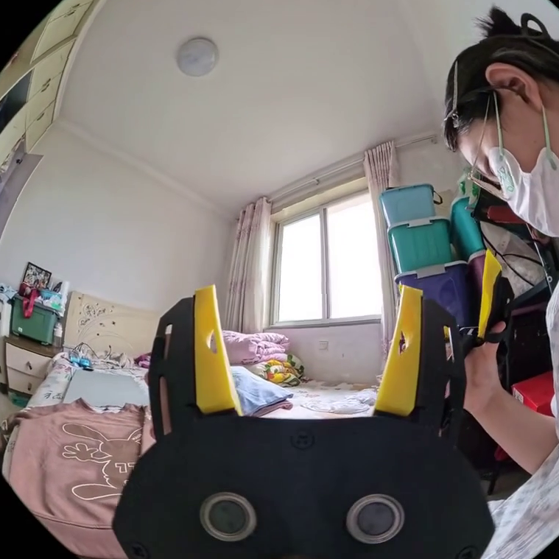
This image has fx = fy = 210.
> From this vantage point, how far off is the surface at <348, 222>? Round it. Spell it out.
two hundred fifty-four centimetres
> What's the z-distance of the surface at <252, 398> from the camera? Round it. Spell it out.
eighty-seven centimetres
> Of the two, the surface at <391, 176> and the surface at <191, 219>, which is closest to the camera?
the surface at <391, 176>
